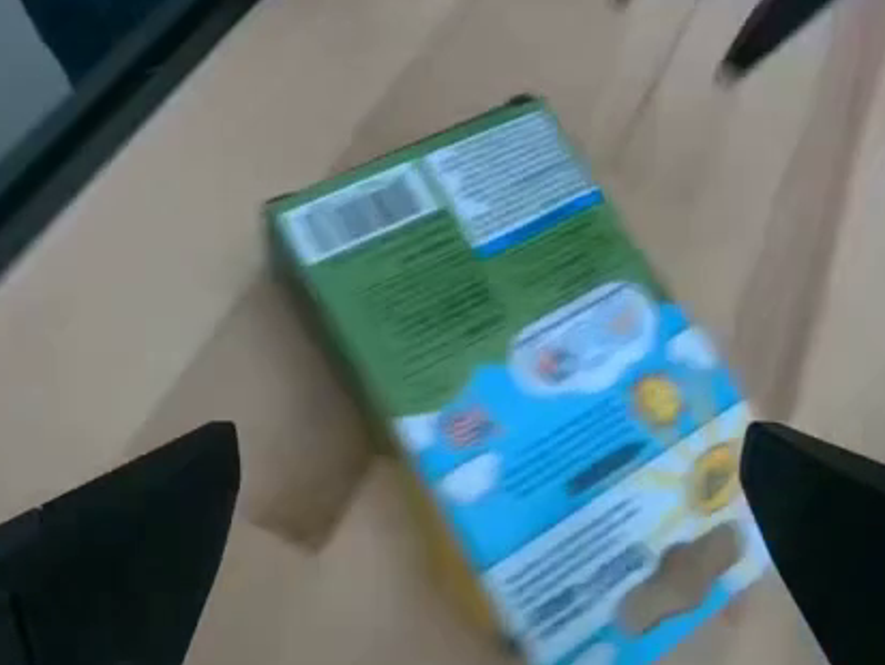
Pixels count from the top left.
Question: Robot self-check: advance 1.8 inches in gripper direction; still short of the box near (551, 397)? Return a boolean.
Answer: False

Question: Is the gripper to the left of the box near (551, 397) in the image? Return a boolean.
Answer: True

